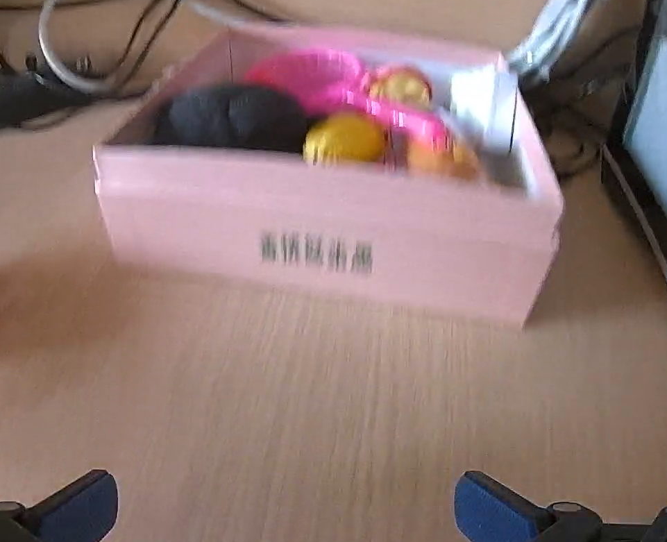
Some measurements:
What's the z-distance of the surface at x=280, y=509 from the camera? No need to be exact. The surface at x=280, y=509 sits about 16 cm away.
How far is it from the surface at x=280, y=509 over to the surface at x=334, y=447? No need to be exact. Looks like 3 cm.
What is the depth value of the surface at x=334, y=447? No need to be exact. About 17 cm from the camera.
I'd like the distance from the camera to the surface at x=305, y=61. No need to be exact. About 33 cm from the camera.
How far is the surface at x=343, y=250 from where the picture was taken? No need to be exact. Somewhere near 21 cm.
